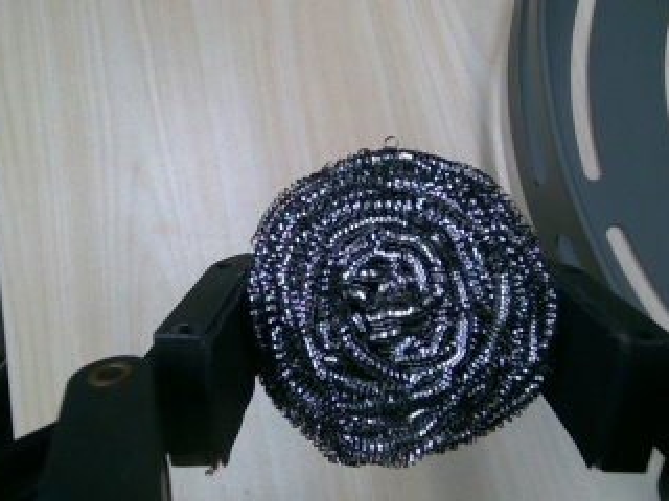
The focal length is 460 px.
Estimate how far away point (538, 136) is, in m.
0.179
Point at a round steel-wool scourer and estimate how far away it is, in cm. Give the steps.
Position in the image: (404, 297)
Edge pixels: (342, 162), (450, 447)
Apparent span = √((450 - 342)² + (447 - 162)²) = 305 px
Actual span ≈ 5.4 cm
Distance from the camera = focal length × actual span / apparent span = 460 × 5.4 / 305 = 8.1 cm
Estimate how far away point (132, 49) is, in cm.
21.5
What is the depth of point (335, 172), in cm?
8.2
